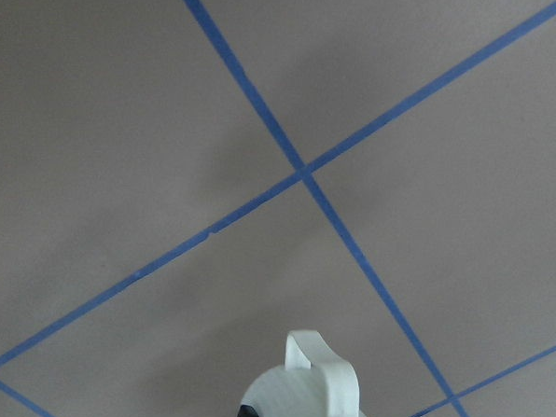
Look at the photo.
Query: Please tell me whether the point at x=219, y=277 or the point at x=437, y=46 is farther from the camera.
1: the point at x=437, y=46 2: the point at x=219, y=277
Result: 2
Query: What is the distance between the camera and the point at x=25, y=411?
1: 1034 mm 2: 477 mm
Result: 2
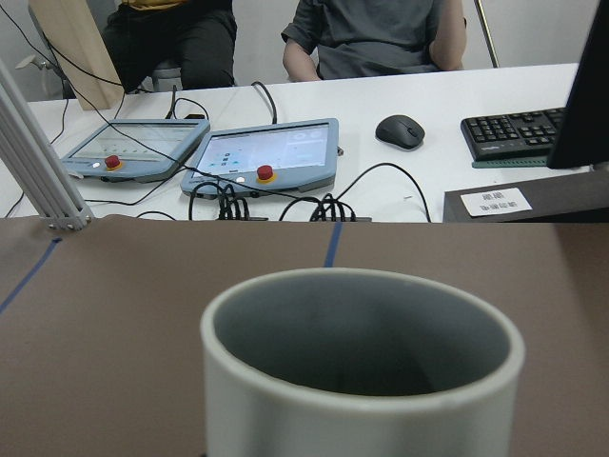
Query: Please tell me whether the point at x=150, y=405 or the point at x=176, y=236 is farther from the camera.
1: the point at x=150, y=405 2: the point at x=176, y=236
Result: 2
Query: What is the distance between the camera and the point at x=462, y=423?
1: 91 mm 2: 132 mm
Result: 1
